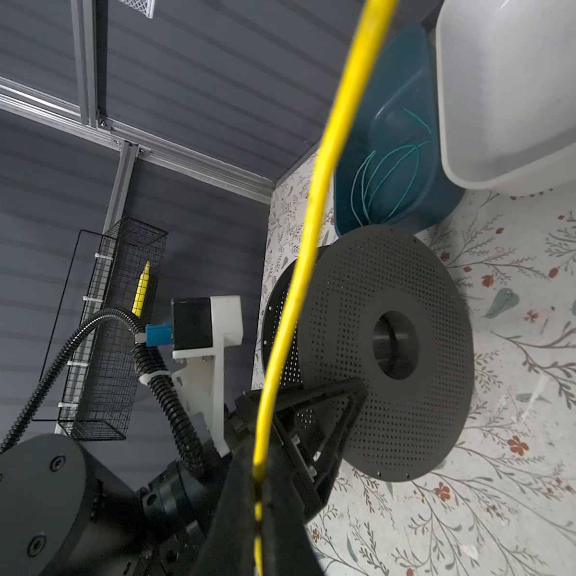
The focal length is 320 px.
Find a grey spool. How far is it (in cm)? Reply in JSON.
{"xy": [413, 329], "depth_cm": 27.3}
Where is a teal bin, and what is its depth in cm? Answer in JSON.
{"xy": [397, 185], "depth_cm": 44.6}
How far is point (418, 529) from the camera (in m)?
0.332
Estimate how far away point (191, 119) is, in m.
0.716
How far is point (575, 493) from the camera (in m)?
0.233
